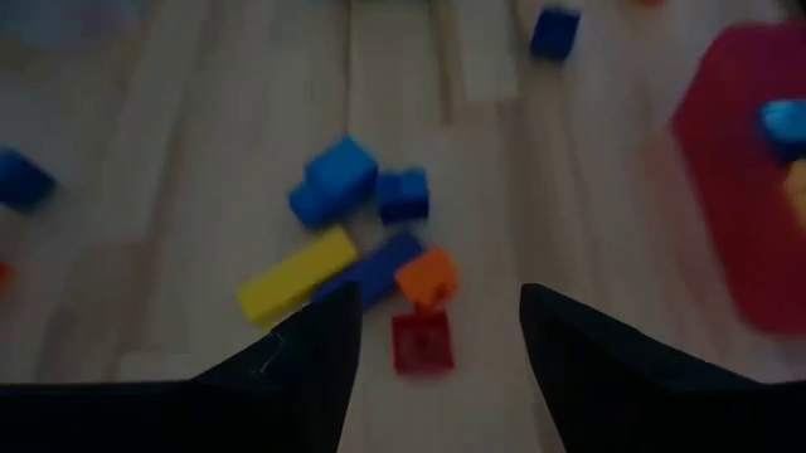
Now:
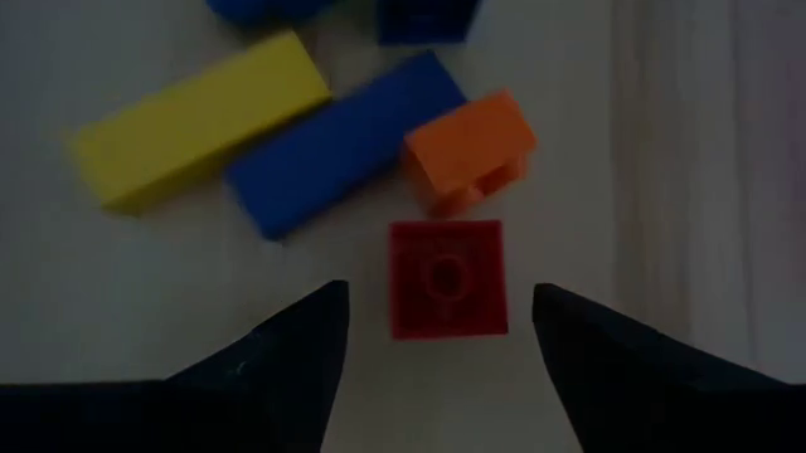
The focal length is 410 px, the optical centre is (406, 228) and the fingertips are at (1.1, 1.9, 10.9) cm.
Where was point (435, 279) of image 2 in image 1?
[417, 343]
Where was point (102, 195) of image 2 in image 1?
[254, 315]
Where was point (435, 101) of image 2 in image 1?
[409, 254]
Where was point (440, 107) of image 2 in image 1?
[410, 257]
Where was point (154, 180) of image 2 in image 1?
[277, 305]
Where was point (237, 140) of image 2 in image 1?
[315, 283]
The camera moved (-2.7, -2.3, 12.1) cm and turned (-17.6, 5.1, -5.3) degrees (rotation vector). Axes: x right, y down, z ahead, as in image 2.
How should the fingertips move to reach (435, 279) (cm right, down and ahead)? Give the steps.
In image 1: (417, 343)
Lens distortion: small
Without the rotation = (417, 343) rotated by (17.6, -5.1, 5.3) degrees = (376, 213)
Disparity in y = 213 - 279 = -66 px
Pixels from centre = 213 - 228 = -15 px
Depth = (focal length × move down - pixels from centre × move ahead) / disparity = (410 × (-2.3) - (-15) × 12.1) / (-66) = (-943 - (-181.5)) / (-66) = -761.5 / (-66) = 11.5 cm
Right of the camera = (x - centre x) × depth / focal length = (435 - 406) × 11.5 / 410 = 0.8 cm
Down from the camera = (y - centre y) × depth / focal length = (279 - 228) × 11.5 / 410 = 1.4 cm
Offset = (right, down, depth) - fingertips = (0.8, 1.4, 11.5) - (1.1, 1.9, 10.9) = (-0.3, -0.5, 0.6) cm
Is that point where the fingertips would close? maybe
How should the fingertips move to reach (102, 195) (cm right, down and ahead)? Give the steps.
In image 1: (254, 315)
Lens distortion: small
Without the rotation = (254, 315) rotated by (17.6, -5.1, 5.3) degrees = (211, 172)
Disparity in x = 211 - 102 = 109 px
Pixels from centre = 211 - 406 = -195 px
Depth = (focal length × move right - pixels from centre × move ahead) / disparity = (410 × (-2.7) - (-195) × 12.1) / 109 = (-1107 - (-2359.5)) / 109 = 1252.5 / 109 = 11.5 cm
Right of the camera = (x - centre x) × depth / focal length = (102 - 406) × 11.5 / 410 = -8.5 cm
Down from the camera = (y - centre y) × depth / focal length = (195 - 228) × 11.5 / 410 = -0.9 cm
Offset = (right, down, depth) - fingertips = (-8.5, -0.9, 11.5) - (1.1, 1.9, 10.9) = (-9.6, -2.8, 0.6) cm
Is that point where the fingertips would close? no
